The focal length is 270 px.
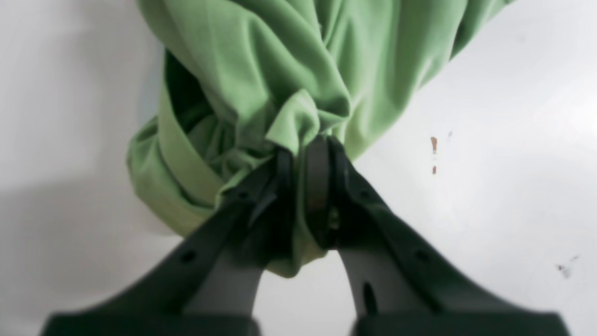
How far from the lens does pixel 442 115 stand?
6.09 inches

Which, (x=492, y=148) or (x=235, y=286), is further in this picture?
(x=492, y=148)

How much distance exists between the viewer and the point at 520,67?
0.487ft

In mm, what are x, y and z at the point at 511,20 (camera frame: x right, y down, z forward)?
(122, -85, 146)

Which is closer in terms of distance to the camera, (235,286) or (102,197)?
(235,286)

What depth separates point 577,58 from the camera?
0.479 ft

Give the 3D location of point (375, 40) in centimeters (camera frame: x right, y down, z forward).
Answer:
(4.1, -6.8, 13.9)

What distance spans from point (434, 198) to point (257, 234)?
0.124 meters

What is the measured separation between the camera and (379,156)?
0.160m

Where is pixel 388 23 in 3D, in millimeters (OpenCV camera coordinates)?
(48, -77, 139)

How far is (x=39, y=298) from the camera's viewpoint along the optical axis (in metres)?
0.185

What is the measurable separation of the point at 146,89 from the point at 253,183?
0.115 meters

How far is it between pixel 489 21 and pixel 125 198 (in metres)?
0.244

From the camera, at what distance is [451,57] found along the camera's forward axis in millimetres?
149

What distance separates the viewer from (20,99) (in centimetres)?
16.9

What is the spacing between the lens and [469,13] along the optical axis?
14.3cm

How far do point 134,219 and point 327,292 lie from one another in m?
0.133

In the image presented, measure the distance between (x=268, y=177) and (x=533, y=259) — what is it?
0.601 ft

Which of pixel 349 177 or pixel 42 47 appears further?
pixel 42 47

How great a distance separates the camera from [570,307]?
16.5 centimetres

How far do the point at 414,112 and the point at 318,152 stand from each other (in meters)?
0.089
